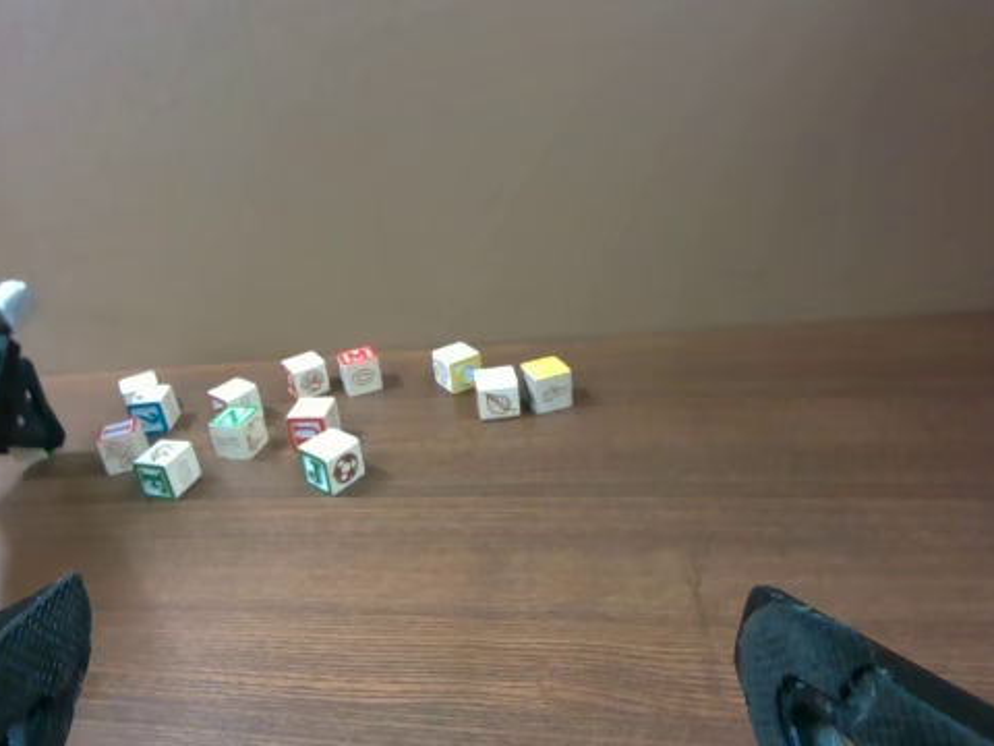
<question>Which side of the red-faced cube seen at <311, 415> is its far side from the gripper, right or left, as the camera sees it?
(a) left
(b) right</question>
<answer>a</answer>
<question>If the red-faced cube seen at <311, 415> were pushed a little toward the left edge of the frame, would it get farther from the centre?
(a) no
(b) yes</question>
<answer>b</answer>
